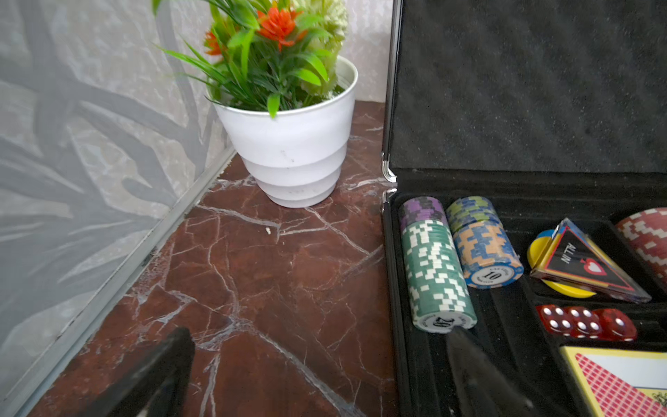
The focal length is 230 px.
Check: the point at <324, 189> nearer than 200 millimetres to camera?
No.
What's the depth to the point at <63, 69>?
The camera sees the point at <63, 69> at a depth of 20.6 centimetres.
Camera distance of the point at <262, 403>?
The point at <262, 403> appears at a camera distance of 15.4 centimetres.
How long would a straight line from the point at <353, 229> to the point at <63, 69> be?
Straight-line distance, the point at <353, 229> to the point at <63, 69>: 29.5 centimetres.
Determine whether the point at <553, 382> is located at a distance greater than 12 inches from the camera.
No.
